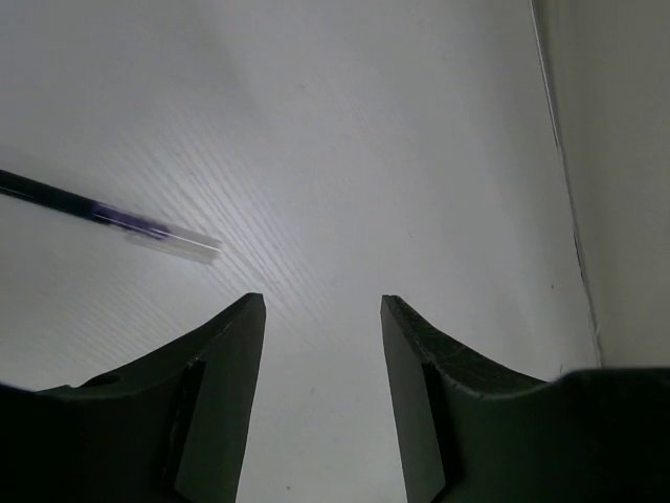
**Tell me how far into the scene the surface at (x=32, y=36) sits, measured from the camera. Use centimetres. Roughly is fine.**
Approximately 17 cm

**Tell me how far into the scene the surface at (x=148, y=203) sits, measured from the camera. Use centimetres. Roughly is fine.**
Approximately 21 cm

**Tell me how far into the scene the surface at (x=586, y=222) sits, measured from the camera. Use centimetres. Roughly is fine.**
Approximately 61 cm

**Tell me how far into the scene the surface at (x=203, y=354) sits, measured from the camera. Use centimetres. Roughly is fine.**
Approximately 9 cm

**Tell me how far into the scene the surface at (x=39, y=246) sits, measured from the camera. Use centimetres. Roughly is fine.**
Approximately 18 cm

